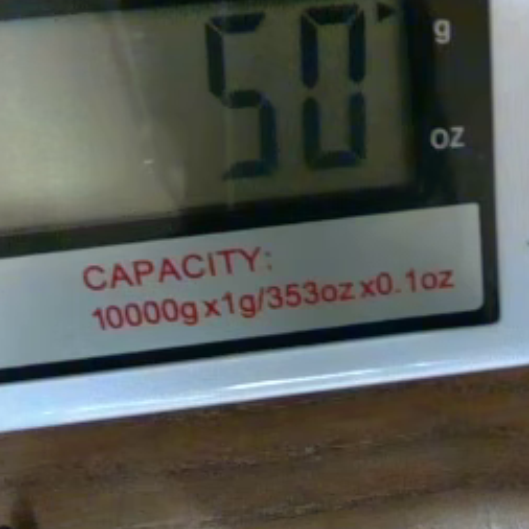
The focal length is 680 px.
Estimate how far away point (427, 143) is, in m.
0.073
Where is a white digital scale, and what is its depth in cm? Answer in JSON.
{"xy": [176, 185], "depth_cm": 7.1}
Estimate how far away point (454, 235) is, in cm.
7.6
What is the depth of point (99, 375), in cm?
7.7
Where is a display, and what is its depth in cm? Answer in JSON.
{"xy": [116, 116], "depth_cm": 6.8}
